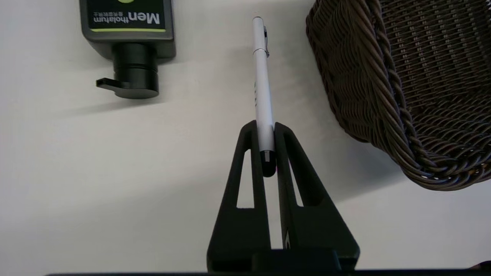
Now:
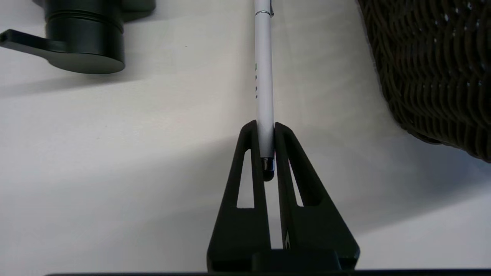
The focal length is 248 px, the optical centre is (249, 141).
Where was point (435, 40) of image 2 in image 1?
[355, 75]
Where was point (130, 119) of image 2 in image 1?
[159, 129]
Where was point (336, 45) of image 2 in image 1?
[297, 76]
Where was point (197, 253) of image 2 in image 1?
[205, 220]
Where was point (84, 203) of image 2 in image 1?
[129, 186]
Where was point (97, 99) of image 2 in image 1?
[137, 115]
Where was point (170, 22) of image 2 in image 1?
[185, 64]
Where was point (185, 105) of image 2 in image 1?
[196, 118]
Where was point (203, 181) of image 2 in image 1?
[208, 170]
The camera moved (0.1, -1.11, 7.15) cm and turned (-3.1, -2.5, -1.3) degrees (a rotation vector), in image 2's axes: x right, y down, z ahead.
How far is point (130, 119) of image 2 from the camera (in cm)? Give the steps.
Same point in image 1: (159, 129)
Lens distortion: small
Corrected for the turn = (159, 129) rotated by (3.1, 2.5, 1.3) degrees = (171, 114)
Disparity in x = 171 - 130 = 41 px
Pixels from centre = 171 - 249 = -78 px
Depth = (focal length × move right - pixels from centre × move ahead) / disparity = (248 × 0.1 - (-78) × 7.15) / 41 = (24.8 - (-557.7)) / 41 = 582.5 / 41 = 14.2 cm
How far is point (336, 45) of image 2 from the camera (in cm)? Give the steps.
Same point in image 1: (297, 76)
Lens distortion: small
Corrected for the turn = (297, 76) rotated by (3.1, 2.5, 1.3) degrees = (311, 62)
Disparity in x = 311 - 336 = -25 px
Pixels from centre = 311 - 249 = 62 px
Depth = (focal length × move right - pixels from centre × move ahead) / disparity = (248 × 0.1 - 62 × 7.15) / (-25) = (24.8 - 443.3) / (-25) = -418.5 / (-25) = 16.7 cm
